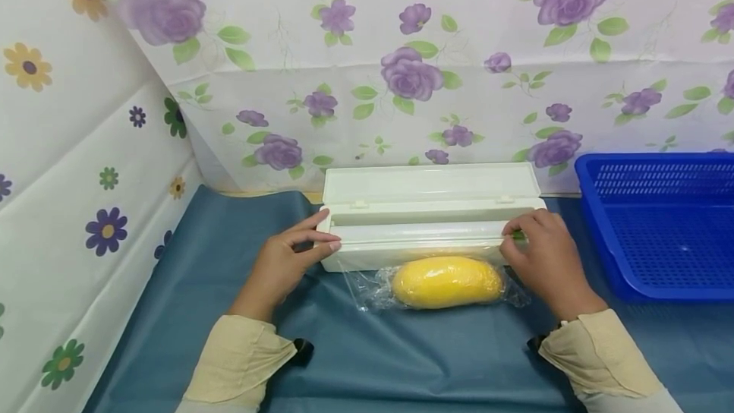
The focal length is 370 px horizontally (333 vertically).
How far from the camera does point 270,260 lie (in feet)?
1.519

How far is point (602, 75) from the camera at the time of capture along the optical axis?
459 millimetres

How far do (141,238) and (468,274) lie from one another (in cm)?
43.1

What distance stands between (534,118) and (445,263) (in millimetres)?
273

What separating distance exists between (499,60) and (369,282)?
37.3 cm

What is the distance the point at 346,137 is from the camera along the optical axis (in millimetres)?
582

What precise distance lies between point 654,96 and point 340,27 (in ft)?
1.421

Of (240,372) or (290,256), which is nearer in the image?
(240,372)

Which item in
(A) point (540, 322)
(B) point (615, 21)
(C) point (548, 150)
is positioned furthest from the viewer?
(C) point (548, 150)

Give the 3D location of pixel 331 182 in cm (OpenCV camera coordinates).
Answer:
(-5.4, -4.1, 58.6)

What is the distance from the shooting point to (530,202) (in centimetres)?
54.6

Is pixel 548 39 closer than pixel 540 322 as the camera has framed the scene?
Yes

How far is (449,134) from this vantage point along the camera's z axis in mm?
564

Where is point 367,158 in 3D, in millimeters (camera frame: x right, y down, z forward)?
(1, -87, 613)

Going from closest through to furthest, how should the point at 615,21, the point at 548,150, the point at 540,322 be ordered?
1. the point at 615,21
2. the point at 540,322
3. the point at 548,150

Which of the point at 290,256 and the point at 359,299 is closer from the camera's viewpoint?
the point at 290,256

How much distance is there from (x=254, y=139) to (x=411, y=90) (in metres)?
0.259

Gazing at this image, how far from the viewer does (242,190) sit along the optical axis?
2.296 feet

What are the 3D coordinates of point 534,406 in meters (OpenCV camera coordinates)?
(0.195, 0.260, 0.426)

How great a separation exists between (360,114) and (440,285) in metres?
0.289

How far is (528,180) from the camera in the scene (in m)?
0.553

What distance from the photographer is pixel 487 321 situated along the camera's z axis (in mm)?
511

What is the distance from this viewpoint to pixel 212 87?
0.505 meters
